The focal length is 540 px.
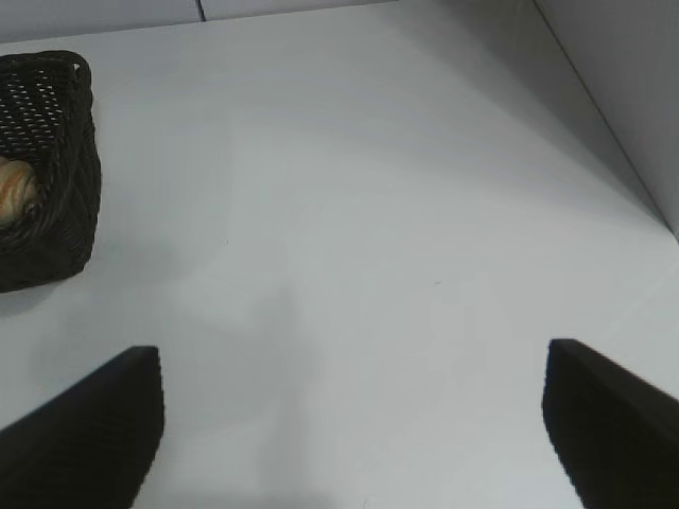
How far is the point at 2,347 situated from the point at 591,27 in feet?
1.921

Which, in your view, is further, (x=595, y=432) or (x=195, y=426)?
(x=195, y=426)

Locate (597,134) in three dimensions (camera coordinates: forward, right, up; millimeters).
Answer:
(527, 245, 105)

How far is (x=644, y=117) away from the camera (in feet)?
1.542

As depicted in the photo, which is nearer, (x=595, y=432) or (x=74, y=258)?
(x=595, y=432)

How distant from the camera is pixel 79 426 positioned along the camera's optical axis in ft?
0.294

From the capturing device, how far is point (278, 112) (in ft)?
1.879

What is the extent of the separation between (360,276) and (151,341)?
0.165m

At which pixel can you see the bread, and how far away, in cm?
(16,188), 42.6 cm

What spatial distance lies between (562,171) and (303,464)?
340 mm

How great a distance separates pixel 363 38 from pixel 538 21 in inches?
8.42

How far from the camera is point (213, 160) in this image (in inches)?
21.10

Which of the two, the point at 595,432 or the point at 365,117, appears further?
the point at 365,117

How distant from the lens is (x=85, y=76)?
43.2 cm

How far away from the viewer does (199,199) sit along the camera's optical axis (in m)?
0.505

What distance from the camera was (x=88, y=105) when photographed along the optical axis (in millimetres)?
433

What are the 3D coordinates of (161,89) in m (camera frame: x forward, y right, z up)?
(0.605, -0.200, 0.170)

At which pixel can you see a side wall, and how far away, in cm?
(626, 94), 49.2 cm

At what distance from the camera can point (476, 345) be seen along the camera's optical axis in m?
0.390
